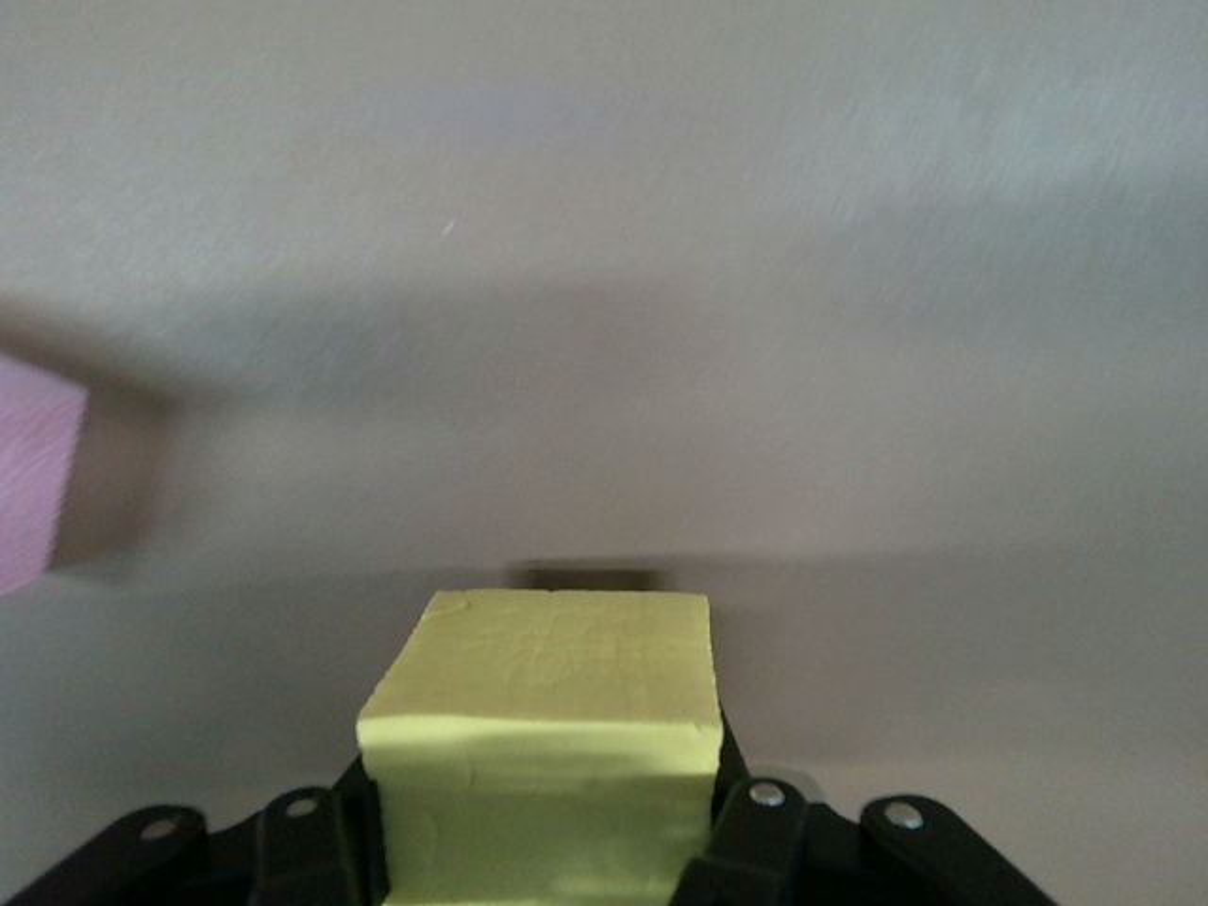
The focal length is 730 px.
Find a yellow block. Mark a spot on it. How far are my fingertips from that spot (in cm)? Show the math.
Where the fingertips would meet: at (560, 721), depth ≈ 16.4 cm
Yellow block: at (538, 735), depth ≈ 11.3 cm
Ahead = object depth - fingertip depth = 11.3 - 16.4 = -5.1 cm
Right of the fingertips ≈ 0.0 cm
Down from the fingertips ≈ -1.6 cm
Distance = sqrt(ahead^2 + right^2 + down^2) = sqrt((-5.1)^2 + 0.0^2 + (-1.6)^2) = 5.3 cm
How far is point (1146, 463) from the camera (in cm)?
17.4
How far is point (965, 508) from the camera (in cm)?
18.0
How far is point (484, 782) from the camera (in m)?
0.12
